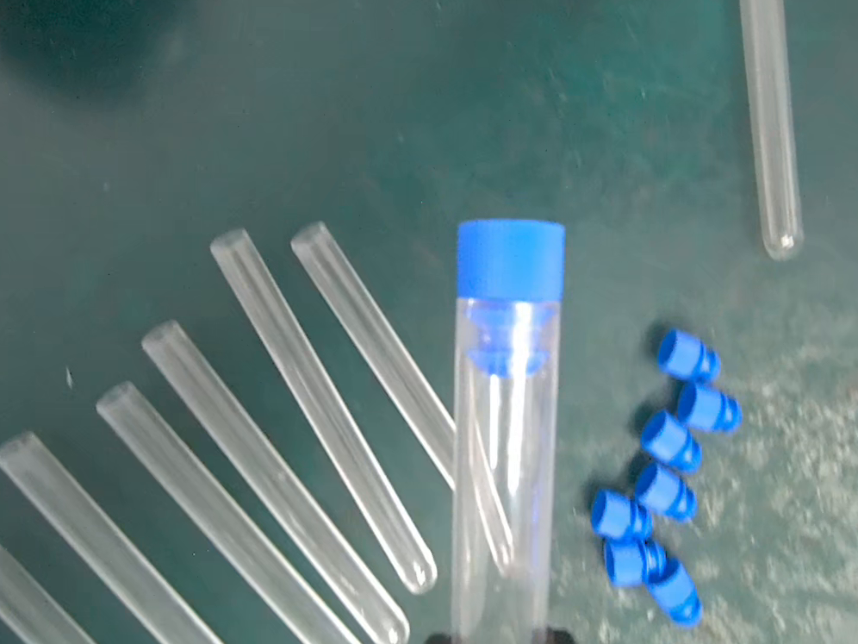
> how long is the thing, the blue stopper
15mm.
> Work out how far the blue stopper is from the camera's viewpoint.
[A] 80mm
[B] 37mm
[A]
